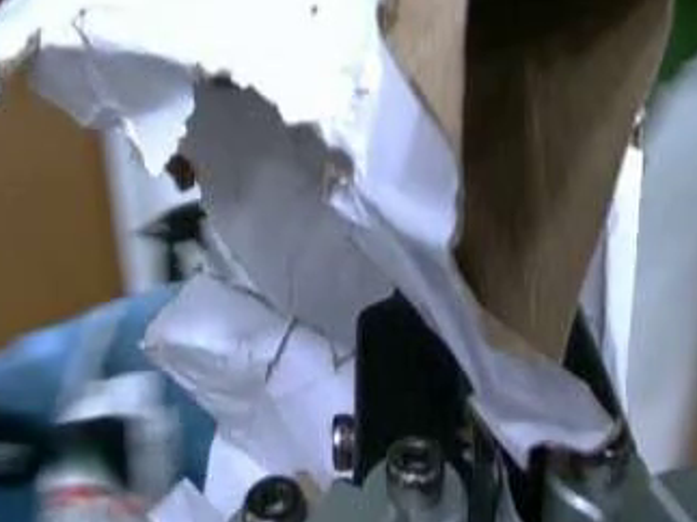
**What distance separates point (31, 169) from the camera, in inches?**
Approximately 35.4 in.

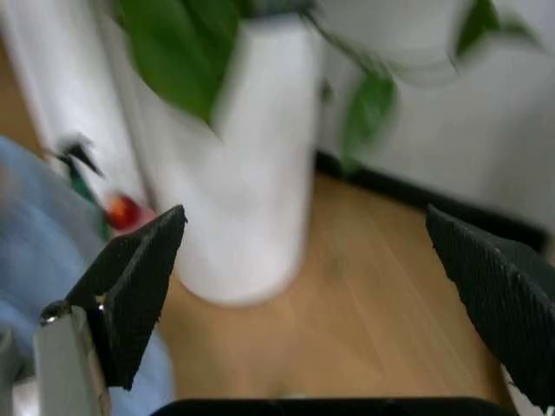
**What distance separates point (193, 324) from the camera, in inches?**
Approximately 21.9 in.

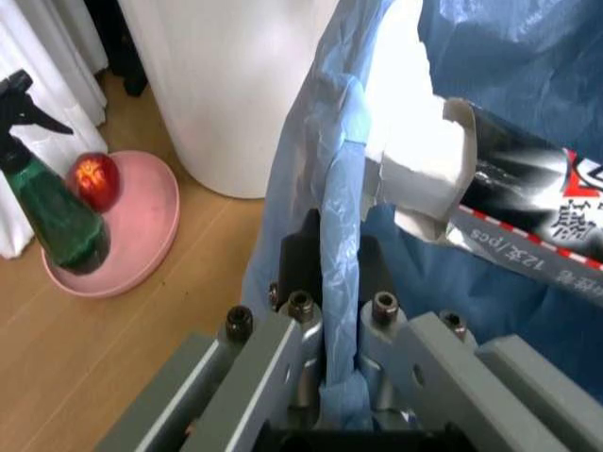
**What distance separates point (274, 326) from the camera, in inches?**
Approximately 3.2 in.

